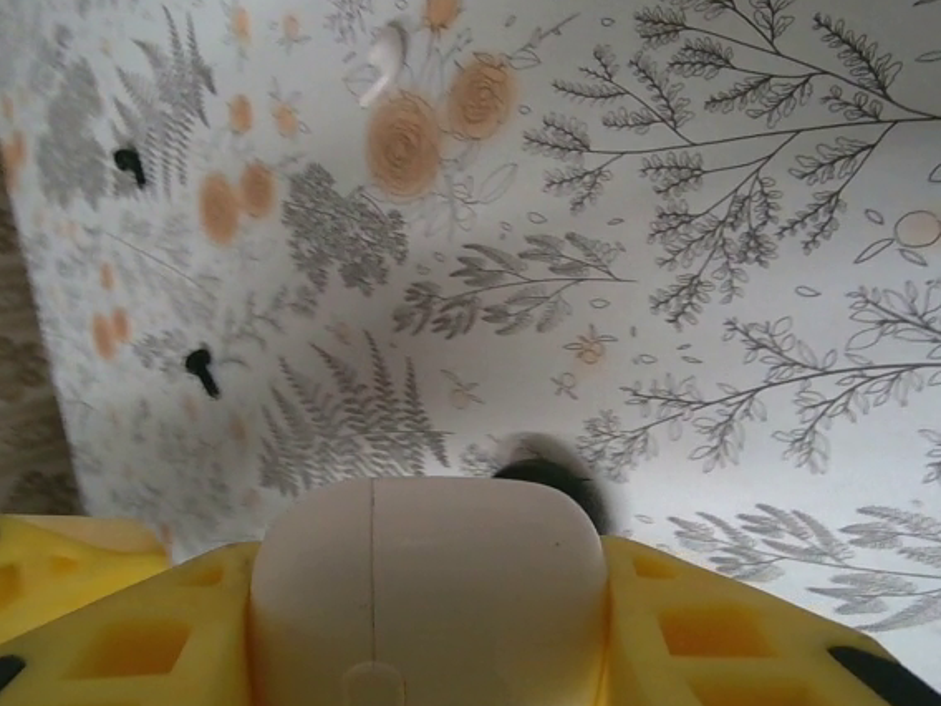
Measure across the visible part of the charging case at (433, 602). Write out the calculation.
True size: about 4.0 cm
Endpoints: (252, 602), (602, 602)
Size in the image = 602 - 252 = 350 px
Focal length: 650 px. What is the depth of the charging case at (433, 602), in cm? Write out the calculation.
Depth = focal length * true size / size in the image = 650 * 4.0 / 350 = 7.4 cm
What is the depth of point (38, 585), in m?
0.130
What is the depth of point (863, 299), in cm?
16.4
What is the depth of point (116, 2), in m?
0.403
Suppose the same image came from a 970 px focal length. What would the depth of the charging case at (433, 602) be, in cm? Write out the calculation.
Depth = focal length * true size / size in the image = 970 * 4.0 / 350 = 11.1 cm
